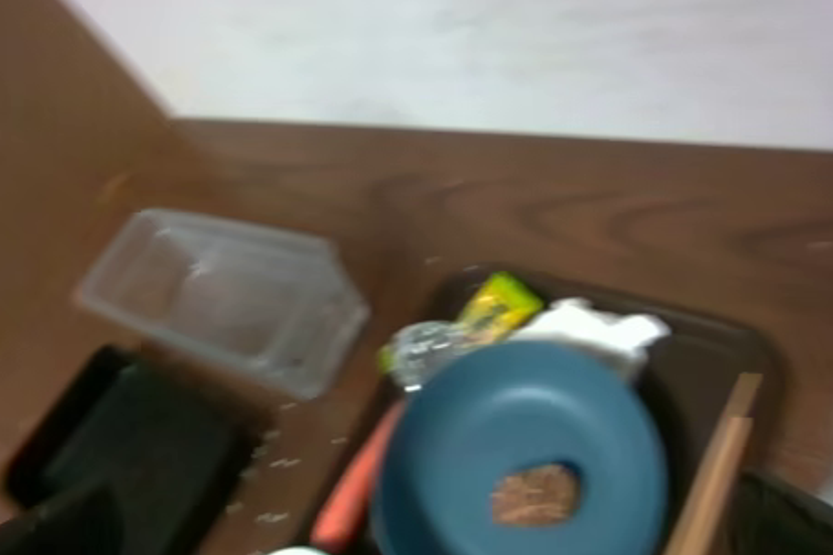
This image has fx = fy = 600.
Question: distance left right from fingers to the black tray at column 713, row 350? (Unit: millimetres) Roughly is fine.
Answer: 212 mm right, more or less.

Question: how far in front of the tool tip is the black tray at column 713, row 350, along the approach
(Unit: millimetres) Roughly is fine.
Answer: The black tray at column 713, row 350 is 321 mm ahead.

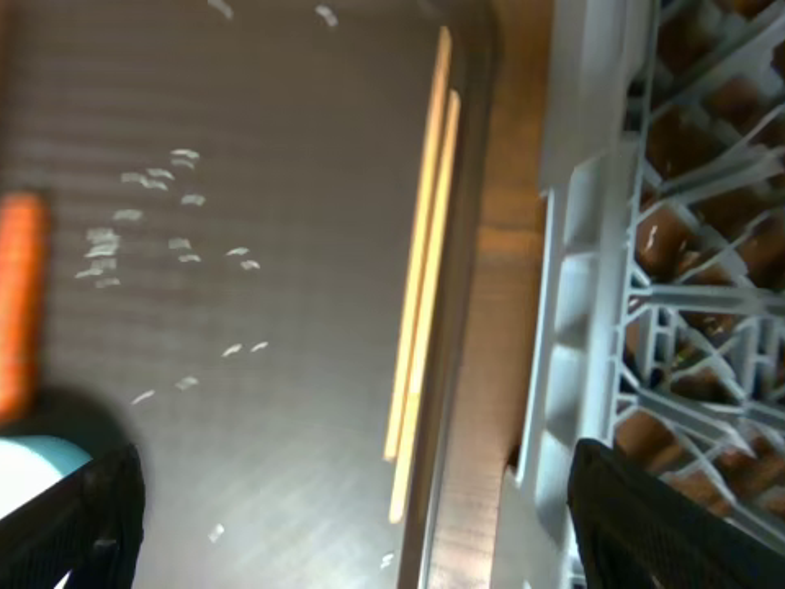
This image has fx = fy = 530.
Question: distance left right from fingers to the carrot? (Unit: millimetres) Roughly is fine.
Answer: 207 mm left, more or less.

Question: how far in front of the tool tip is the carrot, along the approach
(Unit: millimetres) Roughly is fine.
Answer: The carrot is 196 mm ahead.

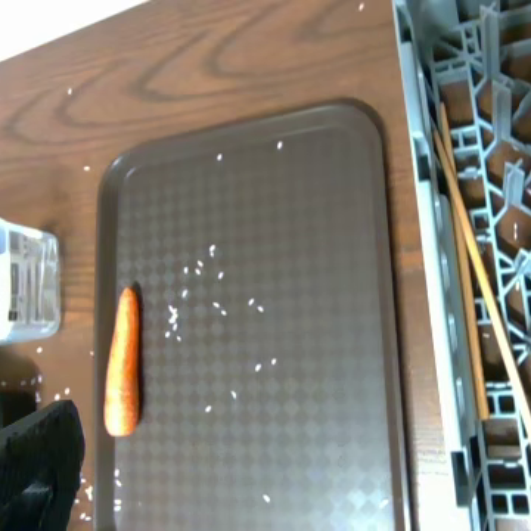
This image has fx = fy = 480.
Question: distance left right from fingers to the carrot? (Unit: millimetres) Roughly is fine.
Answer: 191 mm left, more or less.

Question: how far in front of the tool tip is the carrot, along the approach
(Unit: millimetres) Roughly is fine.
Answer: The carrot is 281 mm ahead.

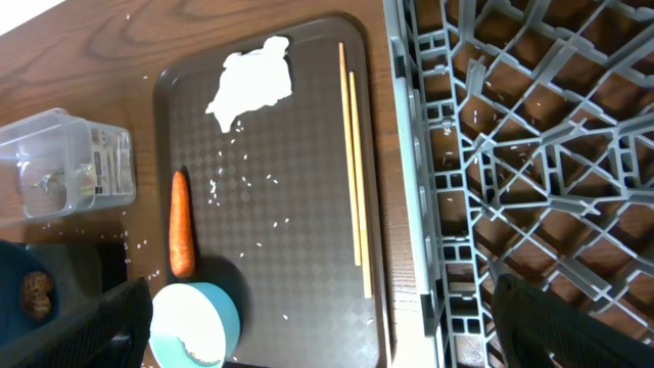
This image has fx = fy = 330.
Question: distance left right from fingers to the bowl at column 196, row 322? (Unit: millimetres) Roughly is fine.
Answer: 163 mm left, more or less.

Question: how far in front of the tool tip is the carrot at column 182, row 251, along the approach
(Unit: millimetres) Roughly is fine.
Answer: The carrot is 272 mm ahead.

